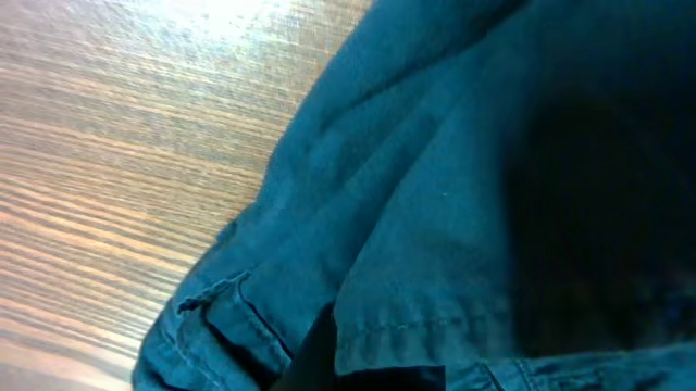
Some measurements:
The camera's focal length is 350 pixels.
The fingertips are 51 mm off the table.
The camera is 119 mm above the table.
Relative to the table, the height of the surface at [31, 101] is 0 mm.
